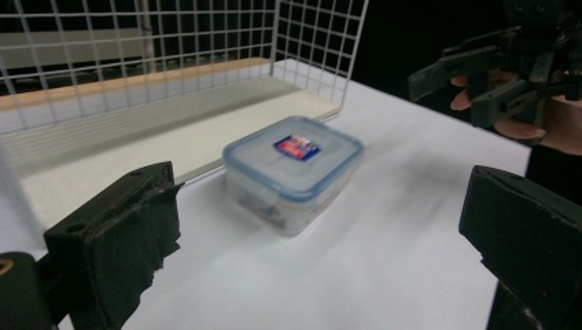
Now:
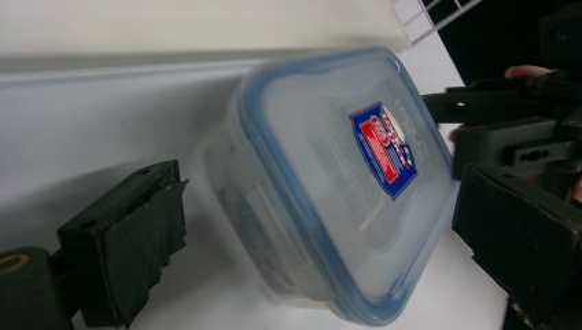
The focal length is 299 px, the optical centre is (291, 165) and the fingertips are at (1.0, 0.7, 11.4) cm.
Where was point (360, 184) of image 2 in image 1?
[282, 162]
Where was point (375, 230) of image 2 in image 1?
[295, 172]
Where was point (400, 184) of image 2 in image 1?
[307, 157]
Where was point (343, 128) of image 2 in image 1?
[269, 149]
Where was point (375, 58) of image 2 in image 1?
[285, 122]
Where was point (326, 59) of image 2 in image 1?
[257, 132]
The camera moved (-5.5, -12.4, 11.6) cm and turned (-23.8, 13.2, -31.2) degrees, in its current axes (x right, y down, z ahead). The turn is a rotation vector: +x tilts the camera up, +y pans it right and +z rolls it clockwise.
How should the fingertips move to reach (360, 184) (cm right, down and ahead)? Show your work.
Match in image 1: (282, 162)
Lens distortion: small
Without the rotation = (282, 162) rotated by (23.8, -13.2, 31.2) degrees = (249, 8)
Disparity in y = 8 − 184 = -176 px
Pixels from centre = 8 − 165 = -157 px
Depth = (focal length × move down − pixels from centre × move ahead) ÷ disparity = (299 × (-12.4) − (-157) × 11.6) ÷ (-176) = (-3707.6 − (-1821.2)) ÷ (-176) = -1886.4 ÷ (-176) = 10.7 cm
Right of the camera = (x − centre x) × depth ÷ focal length = (360 − 291) × 10.7 ÷ 299 = 2.5 cm
Down from the camera = (y − centre y) × depth ÷ focal length = (184 − 165) × 10.7 ÷ 299 = 0.7 cm
From the fingertips = (right, down, depth) − fingertips = (2.5, 0.7, 10.7) − (1.0, 0.7, 11.4) = (1.5, 0.0, -0.7) cm
Between the fingers? yes
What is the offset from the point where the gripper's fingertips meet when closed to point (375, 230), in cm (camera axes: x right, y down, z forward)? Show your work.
Match in image 1: (295, 172)
Lens distortion: small
Without the rotation = (295, 172) rotated by (23.8, -13.2, 31.2) degrees = (257, 27)
Disparity in y = 27 − 230 = -203 px
Pixels from centre = 27 − 165 = -138 px
Depth = (focal length × move down − pixels from centre × move ahead) ÷ disparity = (299 × (-12.4) − (-138) × 11.6) ÷ (-203) = (-3707.6 − (-1600.8)) ÷ (-203) = -2106.8 ÷ (-203) = 10.4 cm
Right of the camera = (x − centre x) × depth ÷ focal length = (375 − 291) × 10.4 ÷ 299 = 2.9 cm
Down from the camera = (y − centre y) × depth ÷ focal length = (230 − 165) × 10.4 ÷ 299 = 2.3 cm
From the fingertips = (right, down, depth) − fingertips = (2.9, 2.3, 10.4) − (1.0, 0.7, 11.4) = (1.9, 1.6, -1.0) cm
Between the fingers? maybe
